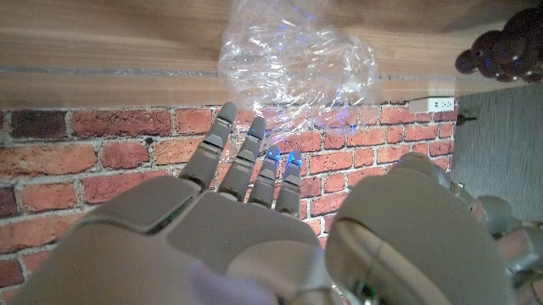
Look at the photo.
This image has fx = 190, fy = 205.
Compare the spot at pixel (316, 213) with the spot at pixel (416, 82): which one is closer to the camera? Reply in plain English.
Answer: The spot at pixel (416, 82), I think.
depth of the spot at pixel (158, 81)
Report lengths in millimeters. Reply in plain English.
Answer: The camera is 265 millimetres from the spot at pixel (158, 81).
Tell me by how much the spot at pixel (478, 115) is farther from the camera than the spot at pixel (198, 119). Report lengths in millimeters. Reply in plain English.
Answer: Around 984 millimetres, I think.
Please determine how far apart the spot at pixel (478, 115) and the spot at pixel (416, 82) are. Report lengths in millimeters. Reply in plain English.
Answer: Roughly 1678 millimetres in a straight line.
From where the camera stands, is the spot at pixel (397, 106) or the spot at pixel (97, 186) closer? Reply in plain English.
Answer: Should be the spot at pixel (97, 186).
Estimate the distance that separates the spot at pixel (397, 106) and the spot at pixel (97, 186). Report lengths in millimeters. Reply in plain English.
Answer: Around 942 millimetres, point to point.
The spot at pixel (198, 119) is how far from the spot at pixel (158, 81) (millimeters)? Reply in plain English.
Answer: My estimate is 223 millimetres.
